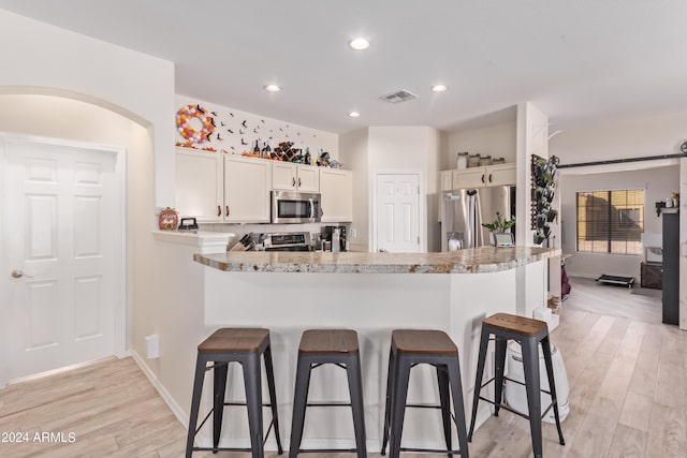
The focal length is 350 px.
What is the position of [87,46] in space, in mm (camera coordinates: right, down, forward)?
(-1750, -1248, 2406)

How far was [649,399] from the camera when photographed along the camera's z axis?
8.40ft

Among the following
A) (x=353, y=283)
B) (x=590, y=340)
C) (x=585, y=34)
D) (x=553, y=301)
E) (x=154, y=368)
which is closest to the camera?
(x=353, y=283)

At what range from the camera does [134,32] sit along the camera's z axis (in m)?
2.37

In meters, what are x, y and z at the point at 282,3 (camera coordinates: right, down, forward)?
(-0.36, -1.34, 2.09)

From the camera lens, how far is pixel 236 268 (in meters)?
1.72

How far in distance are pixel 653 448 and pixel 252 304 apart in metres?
2.45

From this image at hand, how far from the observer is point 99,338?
3.34 m

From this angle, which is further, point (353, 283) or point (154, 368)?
point (154, 368)

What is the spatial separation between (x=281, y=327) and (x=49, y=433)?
167 cm

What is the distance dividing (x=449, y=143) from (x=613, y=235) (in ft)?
15.4

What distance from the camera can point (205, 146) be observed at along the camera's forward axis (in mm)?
3820

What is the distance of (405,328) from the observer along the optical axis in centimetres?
201

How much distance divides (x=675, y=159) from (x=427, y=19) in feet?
13.4

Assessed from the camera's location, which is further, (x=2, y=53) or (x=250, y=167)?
(x=250, y=167)

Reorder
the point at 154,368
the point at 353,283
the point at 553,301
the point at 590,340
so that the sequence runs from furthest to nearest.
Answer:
the point at 553,301 → the point at 590,340 → the point at 154,368 → the point at 353,283

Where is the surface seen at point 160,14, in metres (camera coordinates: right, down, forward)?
(-1.13, -1.33, 2.18)

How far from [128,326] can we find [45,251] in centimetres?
98

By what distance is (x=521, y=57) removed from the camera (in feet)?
9.02

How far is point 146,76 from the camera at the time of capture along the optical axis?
2676 millimetres

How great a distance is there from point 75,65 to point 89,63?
3.5 inches

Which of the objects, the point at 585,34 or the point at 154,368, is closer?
the point at 585,34

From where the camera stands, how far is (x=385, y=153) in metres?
4.80
